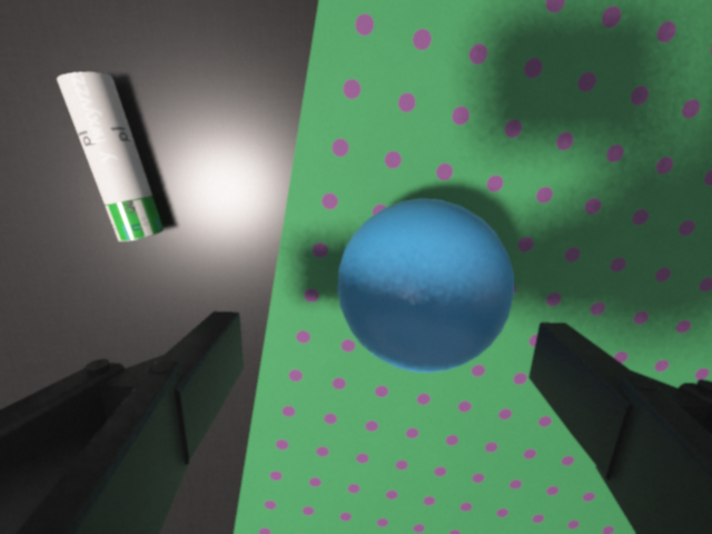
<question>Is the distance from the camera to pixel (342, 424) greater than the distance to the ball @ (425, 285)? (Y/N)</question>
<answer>Y</answer>
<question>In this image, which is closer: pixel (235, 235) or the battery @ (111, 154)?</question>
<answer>Going with the battery @ (111, 154).</answer>
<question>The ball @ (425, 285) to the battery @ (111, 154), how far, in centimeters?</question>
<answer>They're about 13.4 centimeters apart.</answer>
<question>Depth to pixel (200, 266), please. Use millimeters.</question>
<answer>Approximately 175 millimeters.</answer>
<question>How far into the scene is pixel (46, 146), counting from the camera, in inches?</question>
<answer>6.2 inches from the camera.</answer>
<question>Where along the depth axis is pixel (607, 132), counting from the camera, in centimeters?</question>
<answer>Depth: 15.5 centimeters.</answer>
